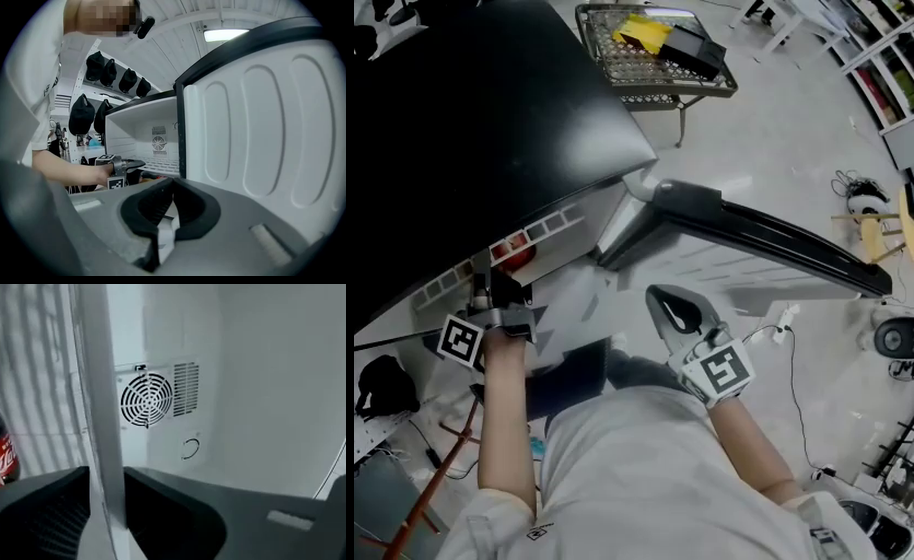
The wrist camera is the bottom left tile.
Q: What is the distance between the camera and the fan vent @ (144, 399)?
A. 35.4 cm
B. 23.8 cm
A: B
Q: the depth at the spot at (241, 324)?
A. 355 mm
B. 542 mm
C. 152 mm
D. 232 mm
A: D
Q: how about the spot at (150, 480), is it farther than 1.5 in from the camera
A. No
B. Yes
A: B
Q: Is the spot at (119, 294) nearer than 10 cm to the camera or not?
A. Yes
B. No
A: B
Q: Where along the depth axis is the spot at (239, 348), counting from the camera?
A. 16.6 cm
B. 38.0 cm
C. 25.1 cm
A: C
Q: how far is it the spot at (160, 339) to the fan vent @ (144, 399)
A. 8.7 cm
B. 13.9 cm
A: A
